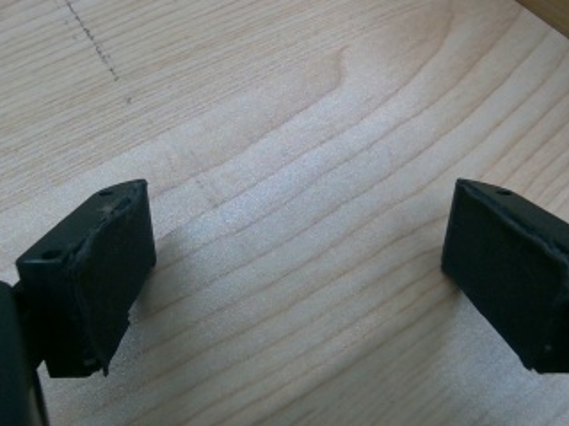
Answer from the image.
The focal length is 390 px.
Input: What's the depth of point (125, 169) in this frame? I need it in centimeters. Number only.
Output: 11.1
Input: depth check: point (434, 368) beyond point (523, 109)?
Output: No
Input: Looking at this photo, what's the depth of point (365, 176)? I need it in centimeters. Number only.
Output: 11.3
